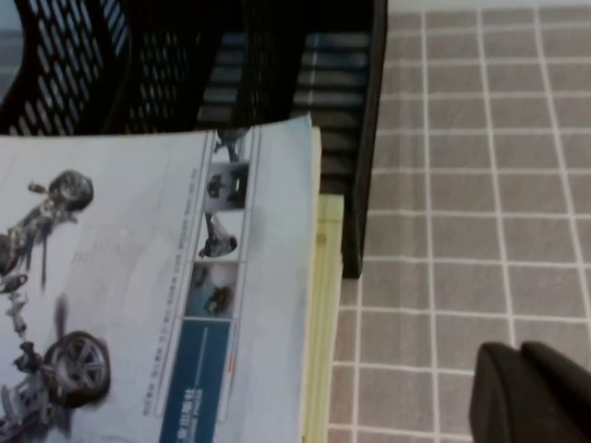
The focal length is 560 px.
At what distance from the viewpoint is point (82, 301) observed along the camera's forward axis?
10.23 inches

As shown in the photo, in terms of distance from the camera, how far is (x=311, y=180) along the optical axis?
260 millimetres

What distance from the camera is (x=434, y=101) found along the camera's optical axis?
474 millimetres

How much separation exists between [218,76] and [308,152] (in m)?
0.277

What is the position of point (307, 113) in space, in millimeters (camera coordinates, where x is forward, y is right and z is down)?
(480, 12, -104)

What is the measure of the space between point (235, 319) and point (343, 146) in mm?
257

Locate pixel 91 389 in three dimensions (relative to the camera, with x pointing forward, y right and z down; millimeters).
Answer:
(238, -85, 66)

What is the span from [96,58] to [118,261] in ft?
0.900

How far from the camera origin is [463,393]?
0.349m

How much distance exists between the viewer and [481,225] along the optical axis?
0.407 metres

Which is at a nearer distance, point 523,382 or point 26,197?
point 523,382

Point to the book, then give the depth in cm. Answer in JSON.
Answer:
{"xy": [139, 278], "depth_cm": 26.0}

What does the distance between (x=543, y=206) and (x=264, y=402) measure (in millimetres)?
286

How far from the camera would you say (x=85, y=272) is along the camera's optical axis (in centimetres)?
26.7

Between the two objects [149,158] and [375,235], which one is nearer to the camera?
[149,158]

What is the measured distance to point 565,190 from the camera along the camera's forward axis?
0.414 m

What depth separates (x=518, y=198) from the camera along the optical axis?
16.35 inches

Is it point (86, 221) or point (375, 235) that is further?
point (375, 235)
